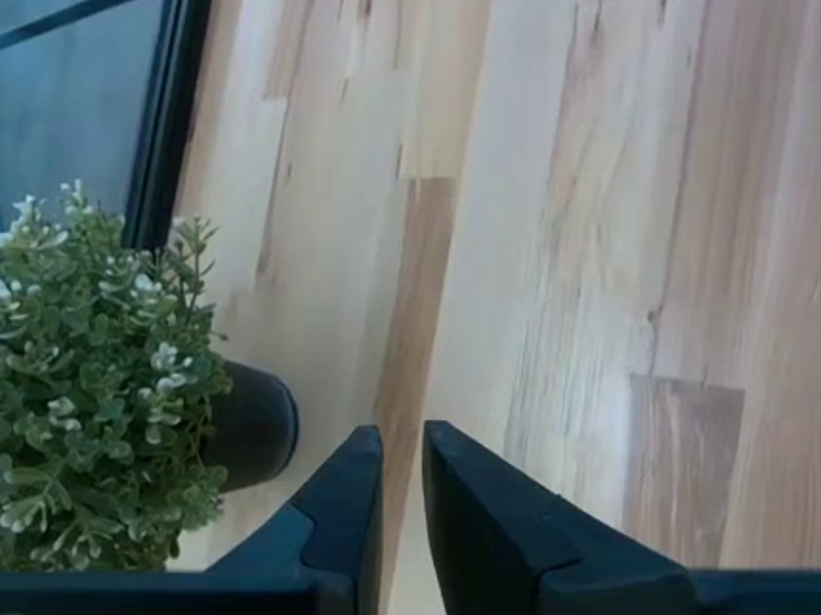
the potted plant offset from gripper (L/R): 0.12 m to the left
fingertip approach distance the potted plant: 0.08 m
